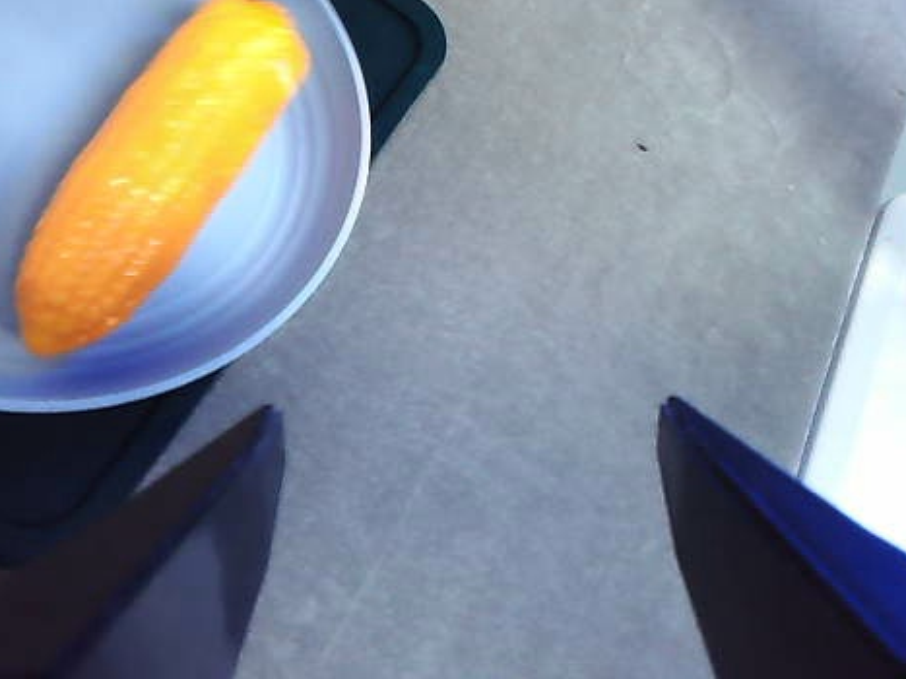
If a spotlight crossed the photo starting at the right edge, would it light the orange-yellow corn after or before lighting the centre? after
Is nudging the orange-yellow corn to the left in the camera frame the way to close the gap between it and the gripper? no
